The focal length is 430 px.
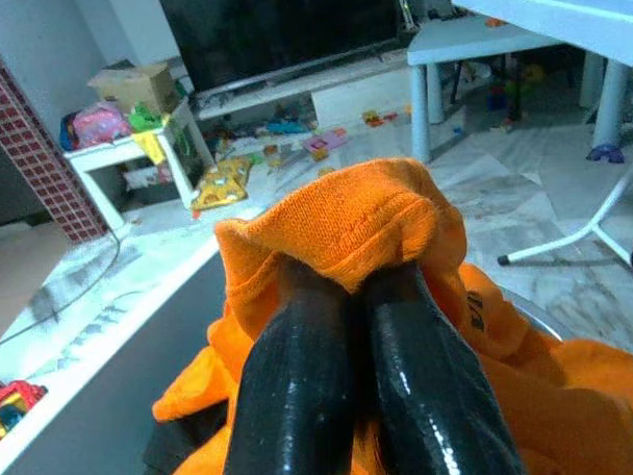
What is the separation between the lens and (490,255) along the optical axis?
3.882ft

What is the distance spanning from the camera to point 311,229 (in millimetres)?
74

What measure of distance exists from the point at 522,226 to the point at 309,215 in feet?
4.368

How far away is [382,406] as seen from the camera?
6.0cm

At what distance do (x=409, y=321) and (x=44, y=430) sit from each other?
12.57 inches

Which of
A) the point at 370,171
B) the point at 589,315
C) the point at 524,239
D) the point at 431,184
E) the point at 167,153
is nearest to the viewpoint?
the point at 370,171

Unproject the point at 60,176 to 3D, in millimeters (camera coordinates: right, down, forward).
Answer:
(-1042, -249, 1712)

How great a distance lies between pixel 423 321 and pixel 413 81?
162.7 cm

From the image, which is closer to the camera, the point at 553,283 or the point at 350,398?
the point at 350,398

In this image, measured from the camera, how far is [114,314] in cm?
139.4

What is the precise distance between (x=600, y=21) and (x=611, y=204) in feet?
2.146

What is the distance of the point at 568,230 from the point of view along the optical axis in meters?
1.189

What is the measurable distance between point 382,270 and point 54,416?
0.312 metres

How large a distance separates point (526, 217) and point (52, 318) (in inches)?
63.47

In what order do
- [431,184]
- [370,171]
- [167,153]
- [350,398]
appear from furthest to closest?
1. [167,153]
2. [431,184]
3. [370,171]
4. [350,398]

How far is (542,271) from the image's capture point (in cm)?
108.9

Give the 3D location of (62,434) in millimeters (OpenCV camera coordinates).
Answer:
(-177, 138, 293)

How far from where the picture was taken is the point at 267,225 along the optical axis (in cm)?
7.6

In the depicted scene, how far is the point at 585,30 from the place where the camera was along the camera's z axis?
1.565 ft

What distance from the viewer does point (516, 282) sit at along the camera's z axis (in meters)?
1.082

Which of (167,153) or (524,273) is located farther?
(167,153)

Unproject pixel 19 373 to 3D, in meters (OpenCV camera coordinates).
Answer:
(-0.900, 0.411, 1.272)
